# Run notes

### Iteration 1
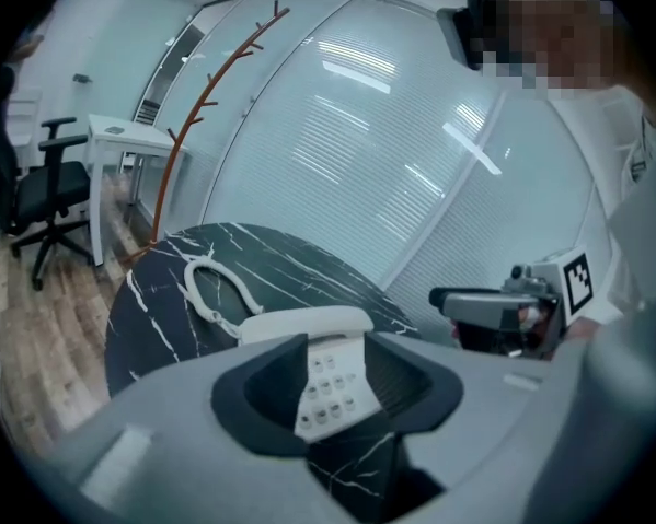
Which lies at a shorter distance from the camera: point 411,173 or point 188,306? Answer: point 188,306
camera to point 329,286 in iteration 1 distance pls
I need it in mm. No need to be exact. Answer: 531

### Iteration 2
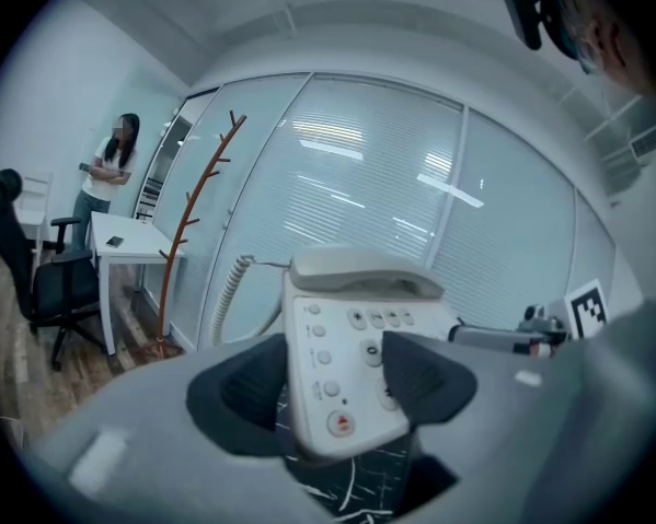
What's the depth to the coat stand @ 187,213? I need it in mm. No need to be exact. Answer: 748
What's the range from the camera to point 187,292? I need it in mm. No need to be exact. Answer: 1030
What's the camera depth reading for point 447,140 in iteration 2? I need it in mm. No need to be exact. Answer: 708
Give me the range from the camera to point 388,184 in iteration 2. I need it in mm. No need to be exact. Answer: 785
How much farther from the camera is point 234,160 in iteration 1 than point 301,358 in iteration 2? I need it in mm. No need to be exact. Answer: 674
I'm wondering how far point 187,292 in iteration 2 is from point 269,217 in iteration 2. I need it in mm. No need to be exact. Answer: 893
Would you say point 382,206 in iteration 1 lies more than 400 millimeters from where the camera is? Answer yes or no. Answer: yes
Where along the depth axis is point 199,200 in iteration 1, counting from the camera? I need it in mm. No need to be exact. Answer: 860
